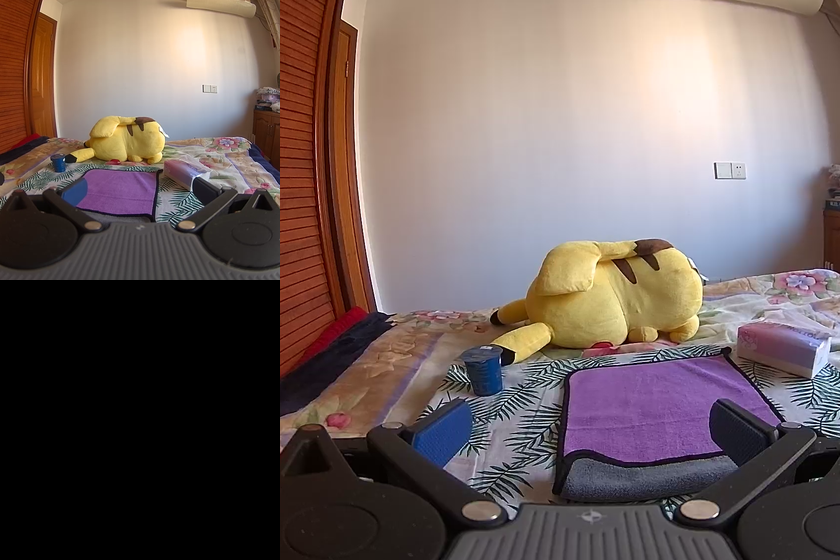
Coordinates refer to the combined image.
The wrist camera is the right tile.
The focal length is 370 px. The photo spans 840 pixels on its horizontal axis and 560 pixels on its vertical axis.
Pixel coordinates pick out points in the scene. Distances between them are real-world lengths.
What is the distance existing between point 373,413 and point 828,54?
251.2cm

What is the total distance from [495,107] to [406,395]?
1.460 metres

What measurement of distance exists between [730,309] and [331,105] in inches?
46.11

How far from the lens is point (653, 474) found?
31.4 cm

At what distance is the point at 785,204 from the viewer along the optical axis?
1.607m

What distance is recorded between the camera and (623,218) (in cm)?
169.7

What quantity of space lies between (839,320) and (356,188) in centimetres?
205.6

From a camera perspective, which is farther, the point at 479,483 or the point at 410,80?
the point at 410,80

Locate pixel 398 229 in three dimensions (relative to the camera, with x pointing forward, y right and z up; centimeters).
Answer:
(176.4, -82.8, 27.1)

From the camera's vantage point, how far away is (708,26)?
145.7 centimetres

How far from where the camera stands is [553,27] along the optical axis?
1519 millimetres

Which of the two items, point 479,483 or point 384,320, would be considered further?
point 384,320

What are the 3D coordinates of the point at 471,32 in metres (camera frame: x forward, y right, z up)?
(1.539, -0.473, 1.265)

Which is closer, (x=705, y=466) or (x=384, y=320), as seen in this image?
(x=705, y=466)

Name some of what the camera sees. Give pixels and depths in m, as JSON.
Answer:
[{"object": "towel", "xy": [655, 404], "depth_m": 0.459}]

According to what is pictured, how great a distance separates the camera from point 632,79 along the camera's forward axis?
1558 millimetres

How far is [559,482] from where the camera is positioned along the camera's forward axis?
30.7 cm

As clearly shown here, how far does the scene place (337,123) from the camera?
4.886ft
